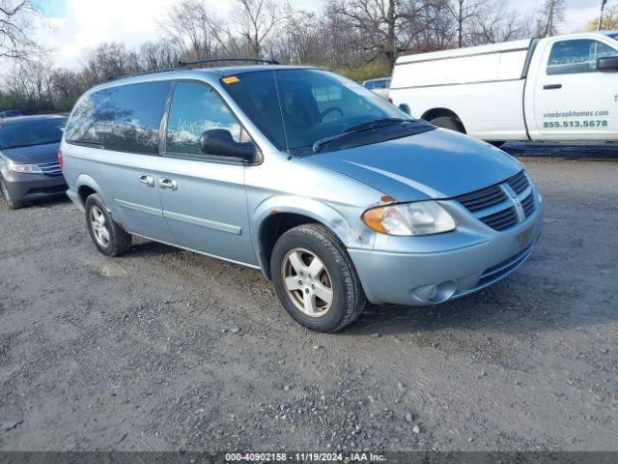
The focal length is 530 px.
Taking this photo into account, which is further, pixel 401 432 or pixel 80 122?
pixel 80 122

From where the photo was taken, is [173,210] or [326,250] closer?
[326,250]

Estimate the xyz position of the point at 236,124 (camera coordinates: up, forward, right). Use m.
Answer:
(0.80, 3.91, -0.54)

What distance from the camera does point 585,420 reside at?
8.47ft

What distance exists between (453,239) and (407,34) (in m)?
41.6

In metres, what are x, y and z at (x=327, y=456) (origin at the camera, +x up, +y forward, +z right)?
(-1.08, 2.53, 0.09)

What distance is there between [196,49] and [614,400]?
40387 millimetres

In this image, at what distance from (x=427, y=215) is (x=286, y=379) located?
130 cm

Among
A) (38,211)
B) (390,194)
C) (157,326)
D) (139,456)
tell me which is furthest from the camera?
(38,211)

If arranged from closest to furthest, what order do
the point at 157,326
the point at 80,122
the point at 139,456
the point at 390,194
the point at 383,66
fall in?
the point at 139,456 → the point at 390,194 → the point at 157,326 → the point at 80,122 → the point at 383,66

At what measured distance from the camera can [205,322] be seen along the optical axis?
406 cm

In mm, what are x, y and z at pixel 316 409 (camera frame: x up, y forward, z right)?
(-966, 2877, 39)

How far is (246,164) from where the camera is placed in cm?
378

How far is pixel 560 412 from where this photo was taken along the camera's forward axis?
266cm

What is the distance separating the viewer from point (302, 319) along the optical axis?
12.1ft

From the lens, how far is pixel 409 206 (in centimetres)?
311

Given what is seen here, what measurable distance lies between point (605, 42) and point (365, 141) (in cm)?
608

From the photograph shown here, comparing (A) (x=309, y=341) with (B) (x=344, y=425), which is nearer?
(B) (x=344, y=425)

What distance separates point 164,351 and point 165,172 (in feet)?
4.93

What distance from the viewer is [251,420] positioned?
2834 mm

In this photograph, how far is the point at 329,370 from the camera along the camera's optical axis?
10.6ft

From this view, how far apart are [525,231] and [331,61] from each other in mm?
39631

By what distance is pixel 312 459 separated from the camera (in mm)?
2516
